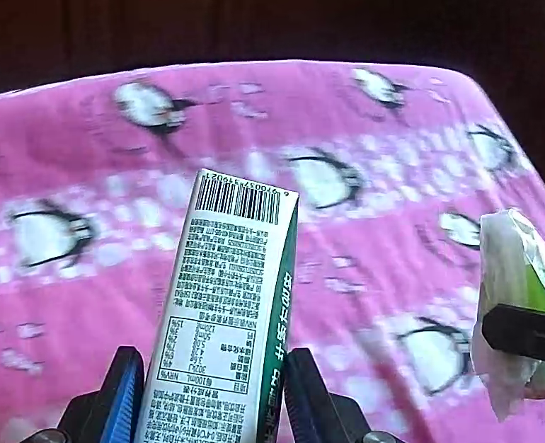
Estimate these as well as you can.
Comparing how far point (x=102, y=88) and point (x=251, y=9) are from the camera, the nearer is point (x=102, y=88).
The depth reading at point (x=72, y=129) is 10.3 inches.
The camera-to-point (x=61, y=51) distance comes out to 39.1 inches.
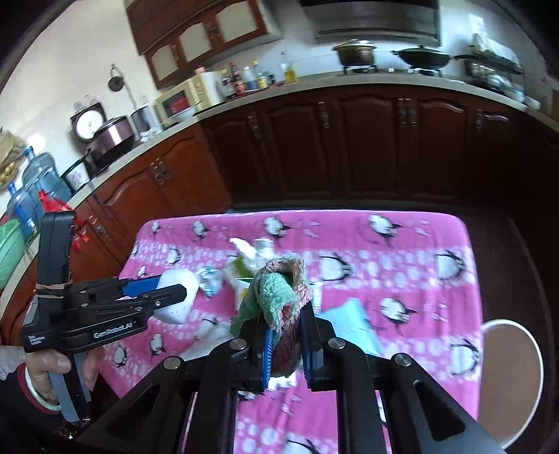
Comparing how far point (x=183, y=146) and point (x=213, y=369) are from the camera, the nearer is point (x=213, y=369).
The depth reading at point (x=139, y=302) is 5.5 inches.
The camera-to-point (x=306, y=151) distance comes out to 43.9 inches.
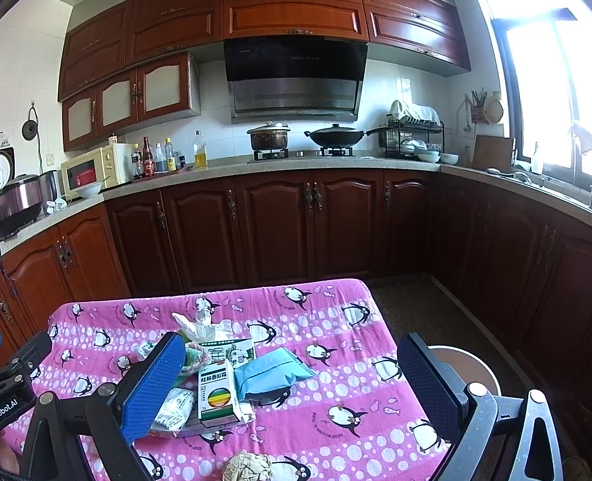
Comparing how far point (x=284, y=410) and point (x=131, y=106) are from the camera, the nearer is point (x=284, y=410).
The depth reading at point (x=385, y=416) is 10.8 inches.
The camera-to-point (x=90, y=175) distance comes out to 47.9 inches.
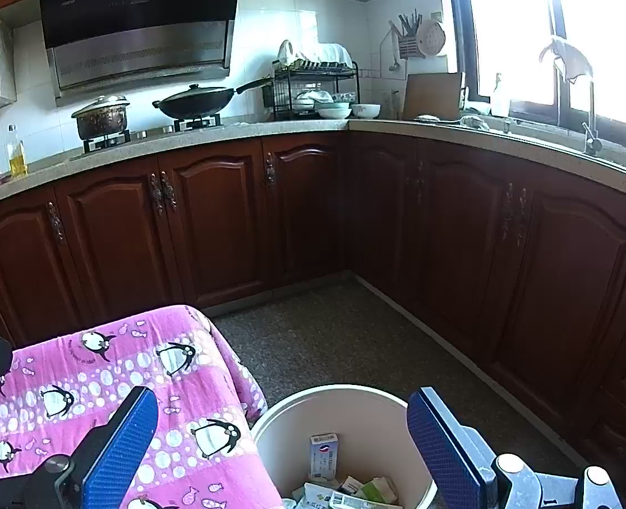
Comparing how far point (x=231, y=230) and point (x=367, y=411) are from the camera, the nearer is point (x=367, y=411).
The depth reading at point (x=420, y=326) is 53.2 inches.
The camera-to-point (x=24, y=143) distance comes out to 47.4 inches.
